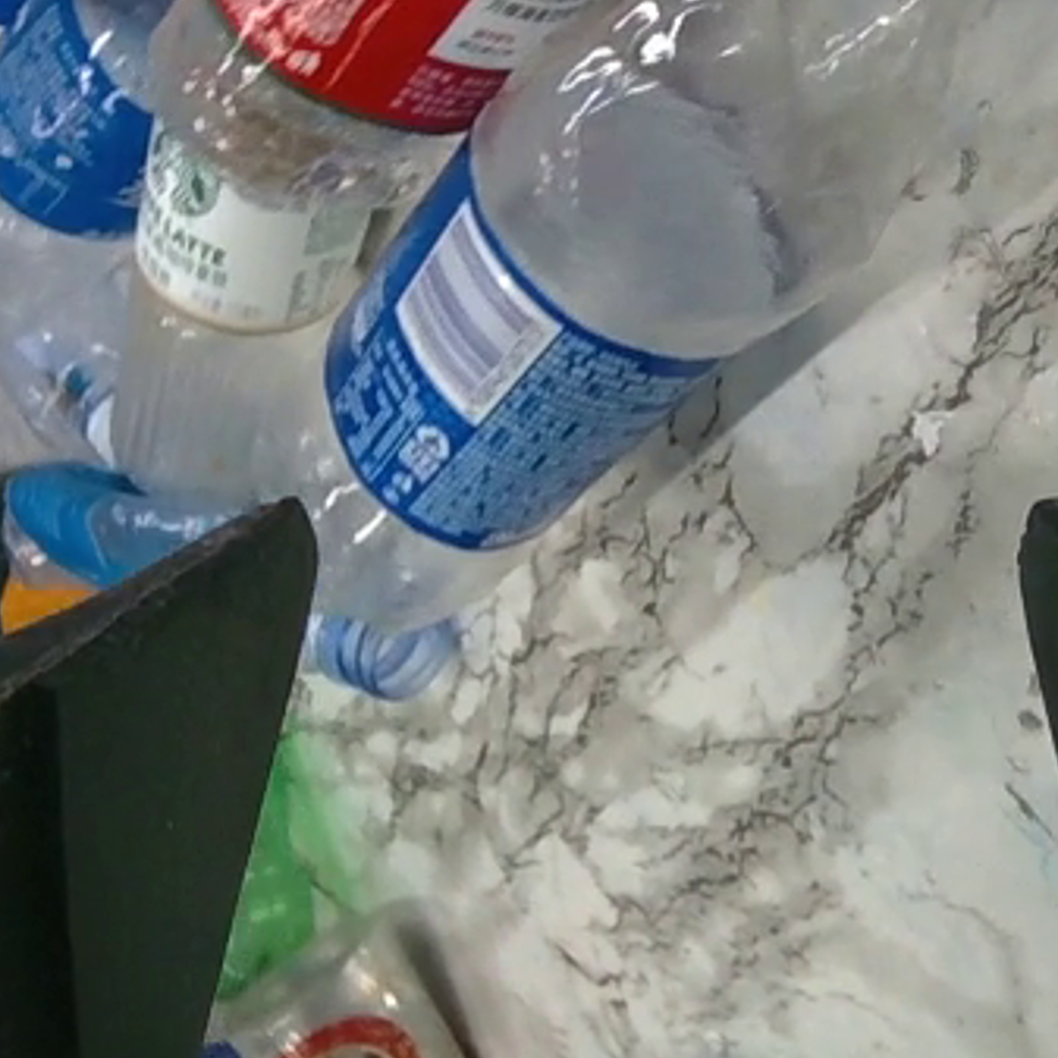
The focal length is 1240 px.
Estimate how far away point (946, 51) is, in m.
0.170
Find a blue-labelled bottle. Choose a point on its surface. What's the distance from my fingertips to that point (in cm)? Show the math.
Where the fingertips would meet: at (661, 534), depth ≈ 14.9 cm
Blue-labelled bottle: at (704, 158), depth ≈ 17.0 cm
Forward = object depth − fingertip depth = 17.0 − 14.9 = 2.1 cm
Right of the fingertips ≈ 0.5 cm
Down from the fingertips ≈ -4.9 cm
Straight-line distance = √(forward² + right² + down²) = √(2.1² + 0.5² + (-4.9)²) = 5.4 cm
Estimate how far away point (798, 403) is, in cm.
22.5
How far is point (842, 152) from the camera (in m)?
0.177
